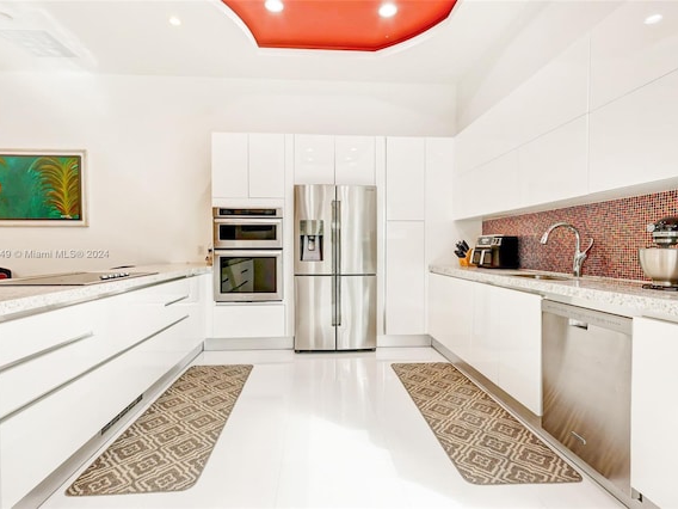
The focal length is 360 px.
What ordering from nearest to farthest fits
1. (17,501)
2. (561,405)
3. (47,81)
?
(17,501), (561,405), (47,81)

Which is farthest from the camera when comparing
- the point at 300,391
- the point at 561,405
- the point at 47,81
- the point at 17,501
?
the point at 47,81

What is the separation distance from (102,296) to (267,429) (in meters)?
1.15

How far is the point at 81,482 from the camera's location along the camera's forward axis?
5.28 feet

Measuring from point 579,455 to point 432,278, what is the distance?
83.5 inches

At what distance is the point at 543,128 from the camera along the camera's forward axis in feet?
7.63

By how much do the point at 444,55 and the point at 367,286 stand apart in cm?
240

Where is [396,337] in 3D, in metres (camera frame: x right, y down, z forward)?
(0.61, 0.88, 3.81)

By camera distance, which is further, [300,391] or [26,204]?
[26,204]

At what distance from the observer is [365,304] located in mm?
3636

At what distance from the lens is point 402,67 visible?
381 cm

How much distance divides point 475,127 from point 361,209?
129 cm

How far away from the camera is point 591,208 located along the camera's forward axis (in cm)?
239

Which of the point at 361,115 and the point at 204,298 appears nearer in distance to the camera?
the point at 204,298

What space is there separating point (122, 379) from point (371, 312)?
225 cm

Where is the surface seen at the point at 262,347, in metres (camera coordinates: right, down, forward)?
(-0.79, 0.95, 3.71)

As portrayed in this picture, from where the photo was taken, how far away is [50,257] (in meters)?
4.01

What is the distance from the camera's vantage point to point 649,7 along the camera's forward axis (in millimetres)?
1569

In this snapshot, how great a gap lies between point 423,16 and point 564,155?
144 cm

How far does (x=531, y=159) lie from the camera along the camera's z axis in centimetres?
248

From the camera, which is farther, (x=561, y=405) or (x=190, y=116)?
(x=190, y=116)

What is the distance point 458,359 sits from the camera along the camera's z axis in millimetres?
3137

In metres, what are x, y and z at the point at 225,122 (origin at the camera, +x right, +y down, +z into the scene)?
(-1.31, -1.51, 4.12)
